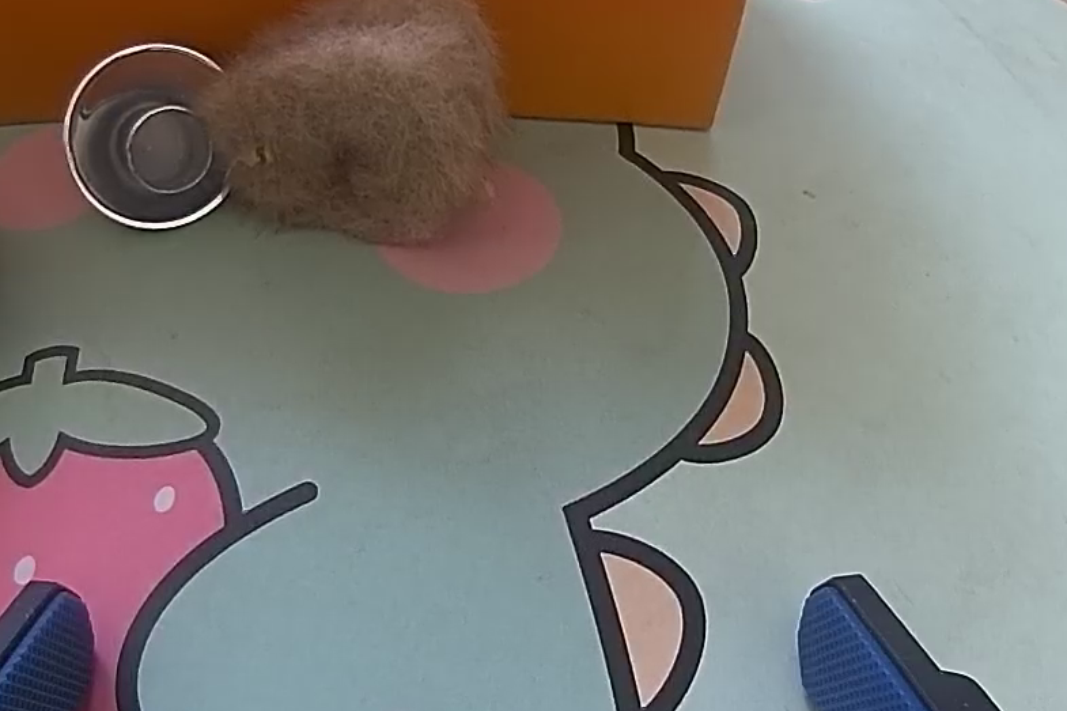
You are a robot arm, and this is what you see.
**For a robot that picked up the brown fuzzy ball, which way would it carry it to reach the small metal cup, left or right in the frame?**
left

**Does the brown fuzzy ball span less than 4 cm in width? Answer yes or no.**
No

